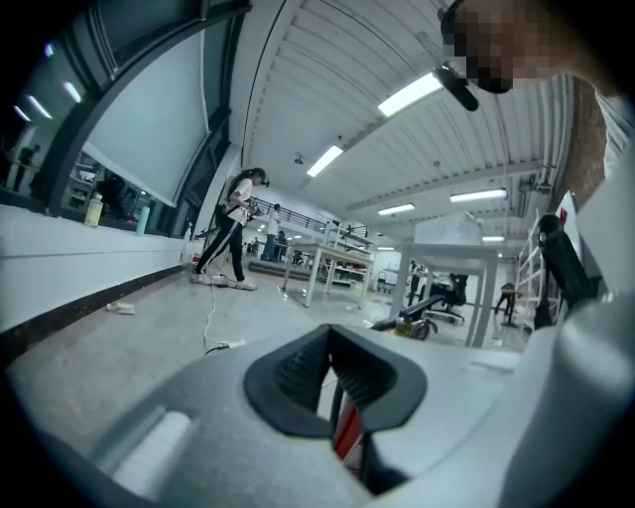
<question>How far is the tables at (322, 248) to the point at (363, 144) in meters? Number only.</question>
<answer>1.96</answer>
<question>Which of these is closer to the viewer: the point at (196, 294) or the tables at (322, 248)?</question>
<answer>point at (196, 294)</answer>
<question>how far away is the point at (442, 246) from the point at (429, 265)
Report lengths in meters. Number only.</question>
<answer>0.65</answer>
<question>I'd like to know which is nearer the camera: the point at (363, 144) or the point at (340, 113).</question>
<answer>point at (340, 113)</answer>
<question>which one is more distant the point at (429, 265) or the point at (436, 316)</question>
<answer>point at (436, 316)</answer>
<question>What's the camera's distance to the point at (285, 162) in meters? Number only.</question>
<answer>3.23</answer>
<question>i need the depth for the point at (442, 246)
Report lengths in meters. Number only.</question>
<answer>0.68</answer>
